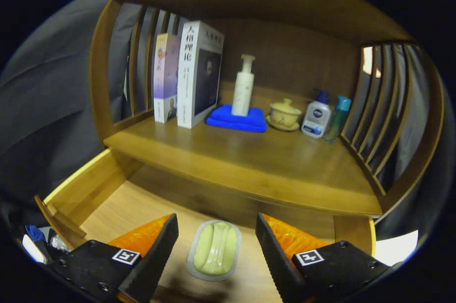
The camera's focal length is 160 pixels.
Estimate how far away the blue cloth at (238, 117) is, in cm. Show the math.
Real size: about 12.2 cm
Edge pixels: (210, 114), (264, 121)
Size in the image = sqrt((264 - 210)^2 + (121 - 114)^2) = 54 px
Distance = focal length * real size / size in the image = 160 * 12.2 / 54 = 36.1 cm
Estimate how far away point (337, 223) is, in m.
0.238
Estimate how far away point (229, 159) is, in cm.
25.0
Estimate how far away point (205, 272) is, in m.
0.156
